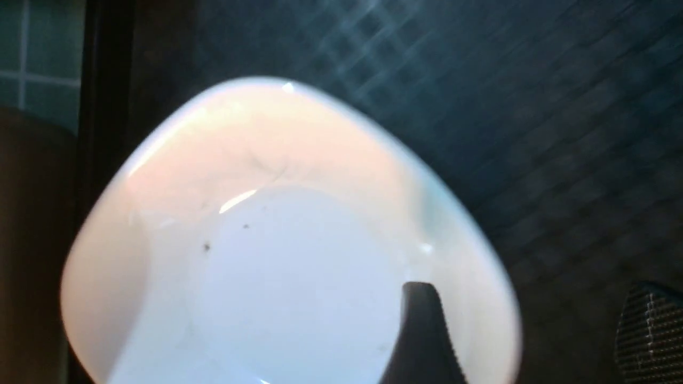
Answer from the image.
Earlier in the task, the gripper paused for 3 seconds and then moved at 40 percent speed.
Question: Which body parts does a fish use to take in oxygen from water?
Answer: A fish uses its gills to take in oxygen from water.

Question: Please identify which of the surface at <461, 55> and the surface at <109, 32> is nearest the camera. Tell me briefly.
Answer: Closer: the surface at <461, 55>

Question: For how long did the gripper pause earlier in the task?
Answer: The gripper paused for 3 seconds.

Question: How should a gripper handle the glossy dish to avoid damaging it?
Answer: It should grasp the rim gently but securely, as the smooth surface may slip or chip.

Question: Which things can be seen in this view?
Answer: A white dish with rounded corners, a dark textured surface, dark gripper fingers and part of a tiled area are in view.

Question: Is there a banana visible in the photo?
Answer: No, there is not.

